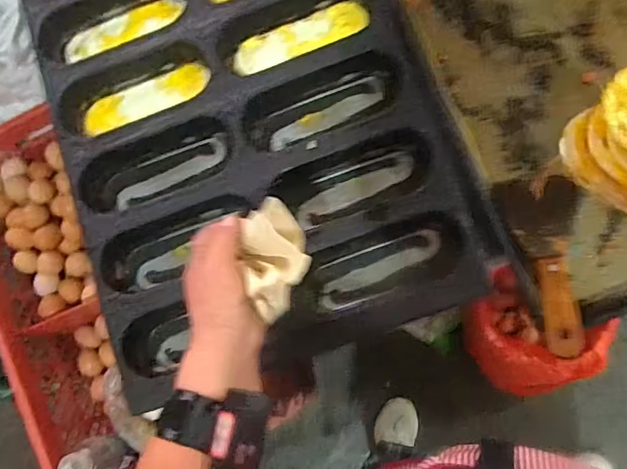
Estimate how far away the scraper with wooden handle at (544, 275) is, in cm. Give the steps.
Edge pixels: (522, 179), (575, 357)
Physical span ≈ 18.6 cm
Apparent span = √((575 − 522)² + (357 − 179)²) = 186 px
Focal length ≈ 500 px
Depth = focal length × physical span / apparent span = 500 × 18.6 / 186 = 50.0 cm
